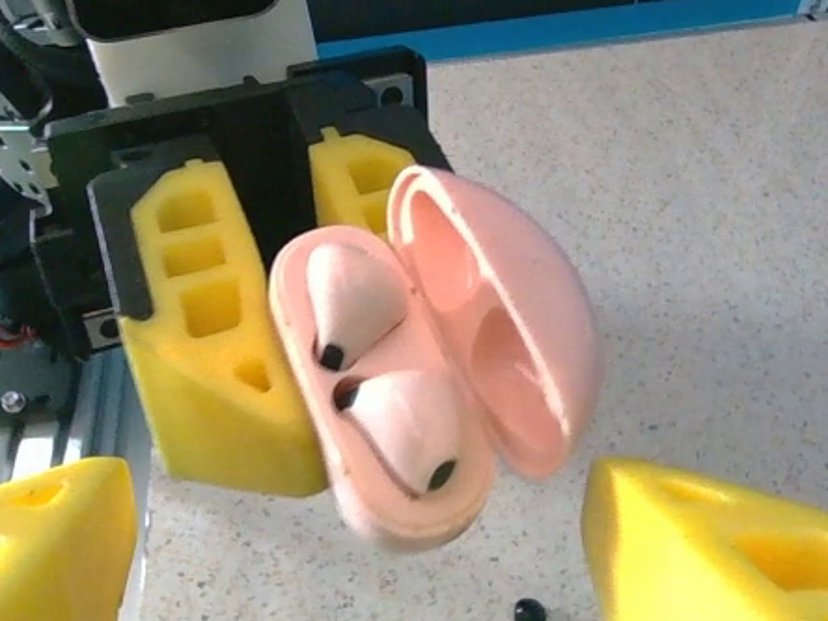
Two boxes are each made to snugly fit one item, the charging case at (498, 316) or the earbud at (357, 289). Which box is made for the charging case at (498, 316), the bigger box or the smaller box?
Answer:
The bigger box
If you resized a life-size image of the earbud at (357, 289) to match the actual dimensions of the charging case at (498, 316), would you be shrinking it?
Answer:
No
